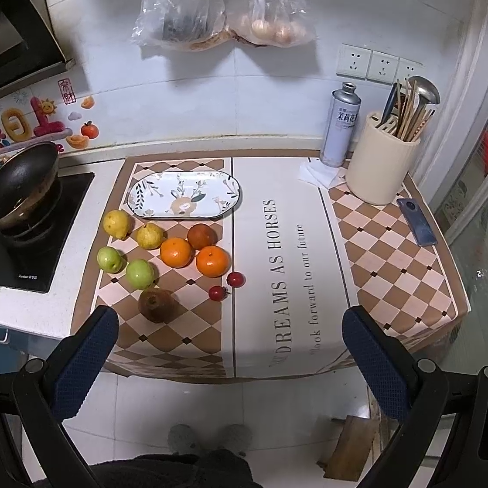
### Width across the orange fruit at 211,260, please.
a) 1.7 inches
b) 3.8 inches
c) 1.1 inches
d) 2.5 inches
d

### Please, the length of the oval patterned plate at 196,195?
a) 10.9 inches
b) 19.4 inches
a

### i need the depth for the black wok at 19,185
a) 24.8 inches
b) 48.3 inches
a

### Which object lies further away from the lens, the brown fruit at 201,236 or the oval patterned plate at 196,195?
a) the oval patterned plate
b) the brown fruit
a

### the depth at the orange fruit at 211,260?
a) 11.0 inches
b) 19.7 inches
b

